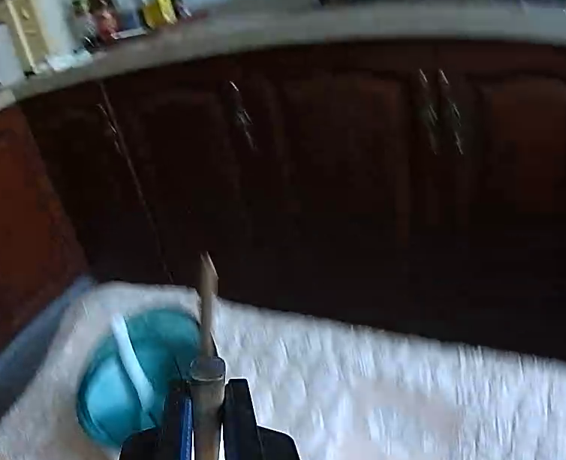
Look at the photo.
Point x=483, y=293 lies at roughly 97.6 cm from the camera.
Point x=166, y=450 lies at roughly 8.5 cm from the camera.
Point x=95, y=250 lies at roughly 148.5 cm from the camera.
Point x=560, y=231 lies at roughly 81.8 cm from the camera.
